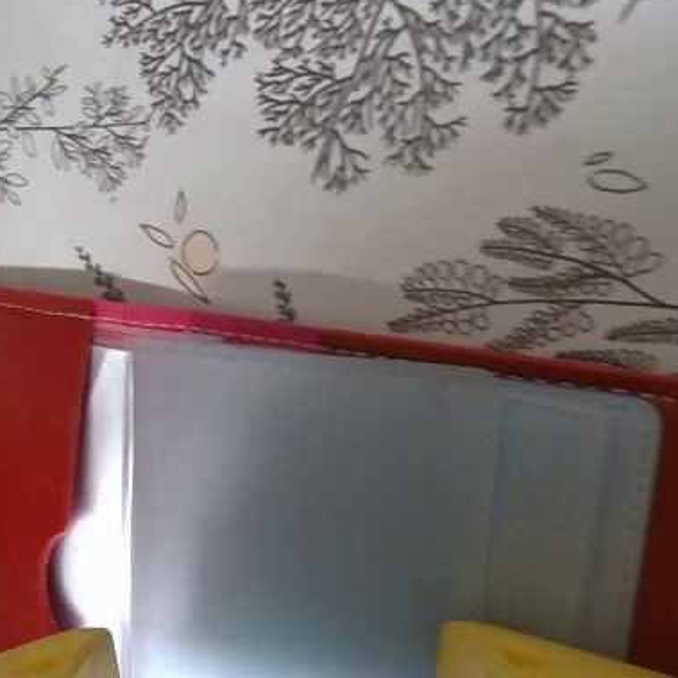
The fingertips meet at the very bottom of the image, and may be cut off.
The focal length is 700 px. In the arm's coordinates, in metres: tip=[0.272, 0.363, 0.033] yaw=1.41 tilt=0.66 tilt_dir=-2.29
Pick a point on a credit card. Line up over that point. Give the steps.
Credit card: at (283, 537)
Spot straight below the gripper: (327, 620)
Offset right in the picture ≈ -0.007 m
Offset up in the picture ≈ 0.012 m
Picture right, in the arm's axes = (cos(yaw), sin(yaw)) = (cos(1.41), sin(1.41)) = (0.160, 0.987)
Picture up, in the arm's axes = (-sin(yaw), cos(yaw)) = (-0.987, 0.160)
Move = offset right × picture right + offset up × picture up = -0.007 × (0.160, 0.987) + 0.012 × (-0.987, 0.160) = (-0.013, -0.005) m
Goal = tip + move = (0.272, 0.363) + (-0.013, -0.005) = (0.259, 0.358) m
Length of the move = √((-0.013)² + (-0.005)²) = 0.014 m
Lined up already (within 0.02 m)? 0.014 < 0.02, so yes
